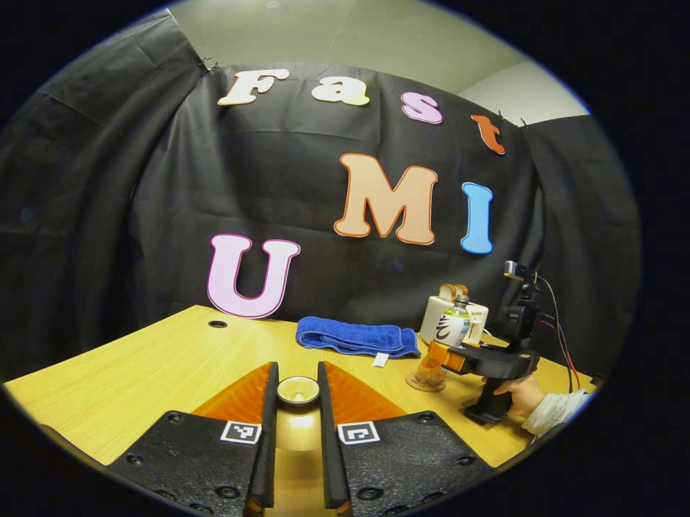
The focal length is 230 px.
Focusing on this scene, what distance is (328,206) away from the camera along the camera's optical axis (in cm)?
80.1

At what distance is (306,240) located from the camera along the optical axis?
80.0 centimetres

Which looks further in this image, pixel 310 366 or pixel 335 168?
pixel 335 168

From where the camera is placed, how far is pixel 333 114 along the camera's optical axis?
0.810m

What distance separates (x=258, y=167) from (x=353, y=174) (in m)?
0.365

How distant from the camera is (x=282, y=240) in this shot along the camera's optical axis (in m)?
0.795

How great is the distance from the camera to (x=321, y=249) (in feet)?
2.644

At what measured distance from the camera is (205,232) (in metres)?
0.737

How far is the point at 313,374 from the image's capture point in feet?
1.320

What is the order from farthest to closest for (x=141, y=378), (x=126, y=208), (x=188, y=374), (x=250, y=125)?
(x=250, y=125) → (x=126, y=208) → (x=188, y=374) → (x=141, y=378)

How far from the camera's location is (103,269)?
405 millimetres

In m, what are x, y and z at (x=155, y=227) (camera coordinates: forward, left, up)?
(0.604, 0.658, 0.131)

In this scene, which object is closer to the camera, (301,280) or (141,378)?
(141,378)

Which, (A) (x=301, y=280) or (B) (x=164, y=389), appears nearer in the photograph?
(B) (x=164, y=389)

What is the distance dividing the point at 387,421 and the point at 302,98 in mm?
1191

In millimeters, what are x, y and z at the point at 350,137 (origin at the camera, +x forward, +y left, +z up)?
(805, -45, 545)

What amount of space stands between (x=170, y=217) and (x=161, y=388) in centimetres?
71.8

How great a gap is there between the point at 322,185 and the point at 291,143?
0.246 metres

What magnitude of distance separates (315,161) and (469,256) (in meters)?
0.765

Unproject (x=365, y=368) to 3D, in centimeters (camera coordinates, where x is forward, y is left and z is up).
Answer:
(47.2, -5.8, -28.4)

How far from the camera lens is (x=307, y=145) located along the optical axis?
0.784 meters

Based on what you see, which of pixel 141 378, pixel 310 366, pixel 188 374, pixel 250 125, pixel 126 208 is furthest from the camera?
pixel 250 125

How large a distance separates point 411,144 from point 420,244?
482mm
